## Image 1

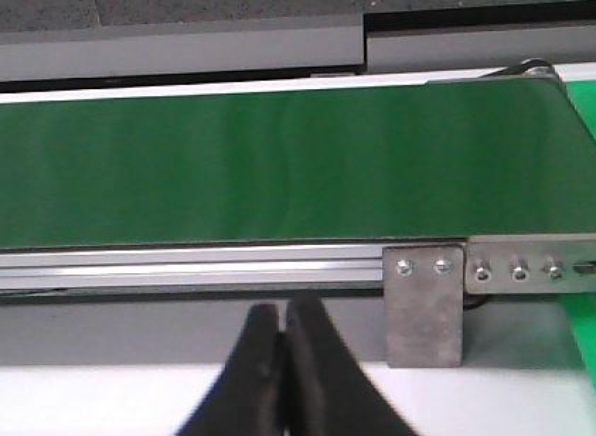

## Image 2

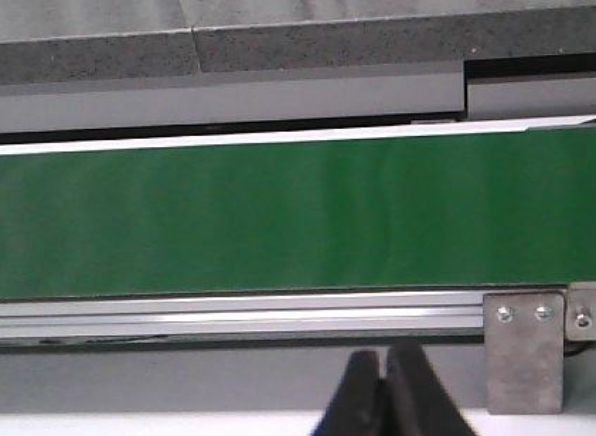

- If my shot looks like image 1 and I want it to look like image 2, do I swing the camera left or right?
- Left.
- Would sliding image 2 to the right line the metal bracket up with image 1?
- No.
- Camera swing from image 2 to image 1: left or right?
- Right.
